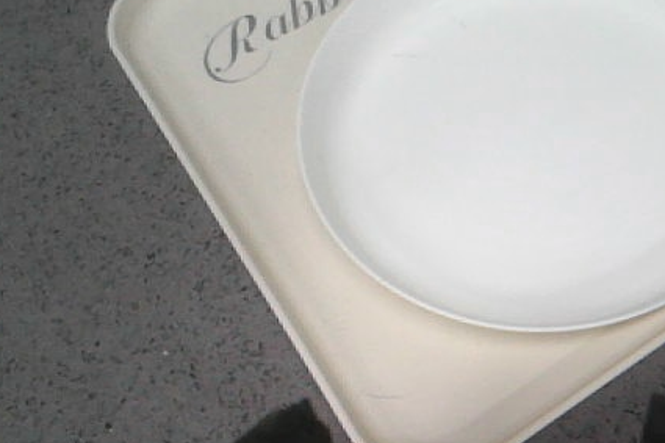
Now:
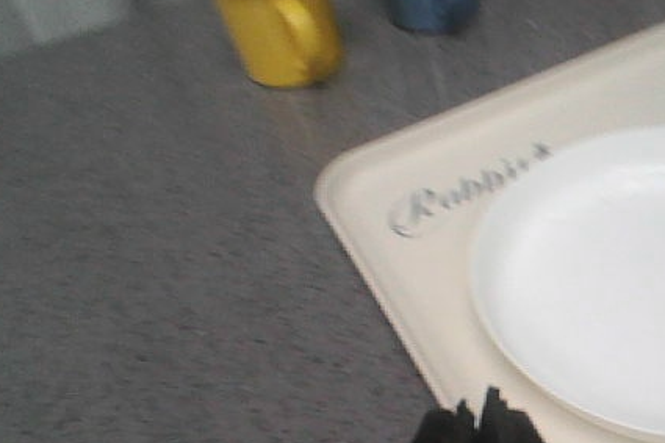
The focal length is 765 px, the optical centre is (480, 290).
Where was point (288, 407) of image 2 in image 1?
[97, 313]
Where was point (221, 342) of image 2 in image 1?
[9, 235]
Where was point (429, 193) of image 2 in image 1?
[251, 20]
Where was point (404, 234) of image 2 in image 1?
[222, 78]
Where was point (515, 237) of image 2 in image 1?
[349, 80]
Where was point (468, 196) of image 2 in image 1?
[298, 22]
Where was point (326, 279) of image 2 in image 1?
[128, 145]
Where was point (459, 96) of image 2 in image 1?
out of view
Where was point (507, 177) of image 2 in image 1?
out of view
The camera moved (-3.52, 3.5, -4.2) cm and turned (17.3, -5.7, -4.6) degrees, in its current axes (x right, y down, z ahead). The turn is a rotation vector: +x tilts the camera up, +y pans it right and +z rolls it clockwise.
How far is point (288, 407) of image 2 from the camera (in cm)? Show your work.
Same point in image 1: (97, 313)
Lens distortion: small
Without the rotation = (97, 313) rotated by (-17.3, 5.7, 4.6) degrees = (162, 518)
Shift in x = 162 − 288 = -126 px
Pixels from centre = 162 − 480 = -318 px
Depth = (focal length × move right − pixels from centre × move ahead) / shift = (765 × (-3.52) − (-318) × (-4.2)) / (-126) = (-2692.8 − 1335.6) / (-126) = -4028.4 / (-126) = 32.0 cm
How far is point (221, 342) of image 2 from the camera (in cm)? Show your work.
Same point in image 1: (9, 235)
Lens distortion: small
Without the rotation = (9, 235) rotated by (-17.3, 5.7, 4.6) degrees = (98, 432)
Shift in x = 98 − 221 = -123 px
Pixels from centre = 98 − 480 = -382 px
Depth = (focal length × move right − pixels from centre × move ahead) / shift = (765 × (-3.52) − (-382) × (-4.2)) / (-123) = (-2692.8 − 1604.4) / (-123) = -4297.2 / (-123) = 34.9 cm
